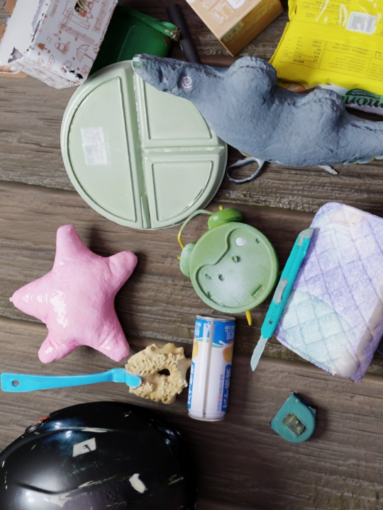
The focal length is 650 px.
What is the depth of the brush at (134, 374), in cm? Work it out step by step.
Edges: (0, 374), (187, 374)
Physical size parallel to the image plane: about 24.8 cm
Apparent size = 187 - 0 = 187 px
Distance from the camera = focal length * physical size / apparent size = 650 * 24.8 / 187 = 86.2 cm
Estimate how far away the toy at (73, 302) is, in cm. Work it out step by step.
Edges: (63, 225), (63, 358)
Physical size parallel to the image plane: about 18.5 cm
Apparent size = 358 - 225 = 133 px
Distance from the camera = focal length * physical size / apparent size = 650 * 18.5 / 133 = 90.4 cm
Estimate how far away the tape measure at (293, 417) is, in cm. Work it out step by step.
Edges: (310, 405), (282, 438)
Physical size parallel to the image plane: about 5.6 cm
Apparent size = sqrt((310 - 282)^2 + (438 - 405)^2) = 43 px
Distance from the camera = focal length * physical size / apparent size = 650 * 5.6 / 43 = 84.7 cm
